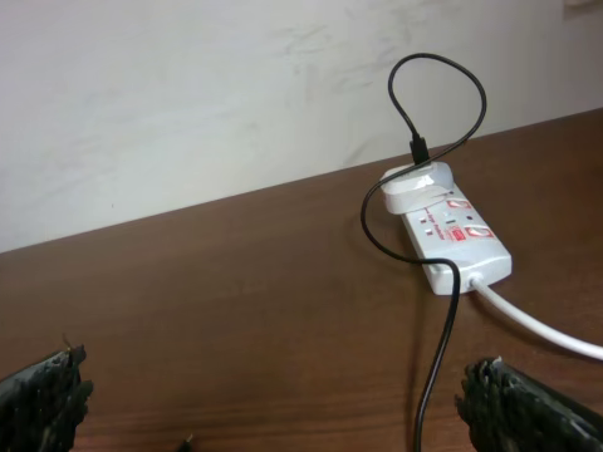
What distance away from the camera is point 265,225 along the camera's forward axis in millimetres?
532

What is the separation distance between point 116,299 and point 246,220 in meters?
0.194

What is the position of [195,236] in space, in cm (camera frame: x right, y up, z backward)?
(-14.7, -1.5, -55.8)

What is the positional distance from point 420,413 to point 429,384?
0.073 feet

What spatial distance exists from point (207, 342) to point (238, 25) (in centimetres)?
39.6

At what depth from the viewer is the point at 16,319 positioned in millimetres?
487

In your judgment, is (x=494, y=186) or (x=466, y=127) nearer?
(x=494, y=186)

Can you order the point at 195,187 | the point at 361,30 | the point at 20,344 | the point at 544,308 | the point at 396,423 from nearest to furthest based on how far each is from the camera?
1. the point at 396,423
2. the point at 544,308
3. the point at 20,344
4. the point at 361,30
5. the point at 195,187

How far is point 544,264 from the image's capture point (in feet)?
1.145

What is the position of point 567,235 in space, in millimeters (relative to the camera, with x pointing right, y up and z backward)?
(234, -8, -371)

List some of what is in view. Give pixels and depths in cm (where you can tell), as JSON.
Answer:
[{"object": "cable", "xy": [437, 355]}, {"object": "socket", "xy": [452, 229], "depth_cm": 37.8}]

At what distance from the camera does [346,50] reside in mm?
538

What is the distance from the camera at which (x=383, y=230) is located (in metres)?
0.453

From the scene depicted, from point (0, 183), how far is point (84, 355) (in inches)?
16.26

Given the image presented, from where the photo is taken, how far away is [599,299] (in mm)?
305

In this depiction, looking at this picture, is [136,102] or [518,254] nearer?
[518,254]

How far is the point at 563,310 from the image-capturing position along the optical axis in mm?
303

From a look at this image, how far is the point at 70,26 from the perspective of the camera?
517 mm
